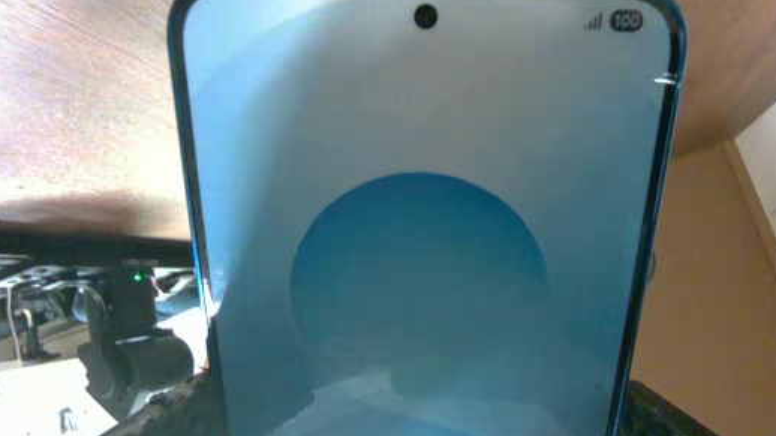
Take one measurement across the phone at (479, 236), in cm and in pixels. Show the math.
Physical size ≈ 7.5 cm
Edge pixels: (194, 235), (652, 238)
Apparent size = √((652 - 194)² + (238 - 235)²) = 458 px
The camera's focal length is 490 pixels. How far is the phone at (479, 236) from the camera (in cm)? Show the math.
Depth = focal length · physical size / apparent size = 490 · 7.5 / 458 = 8.0 cm
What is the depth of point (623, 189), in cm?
7.6
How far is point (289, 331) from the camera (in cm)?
8.4
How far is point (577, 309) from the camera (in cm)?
8.2
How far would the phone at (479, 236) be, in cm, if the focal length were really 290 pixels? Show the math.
Depth = focal length · physical size / apparent size = 290 · 7.5 / 458 = 4.7 cm
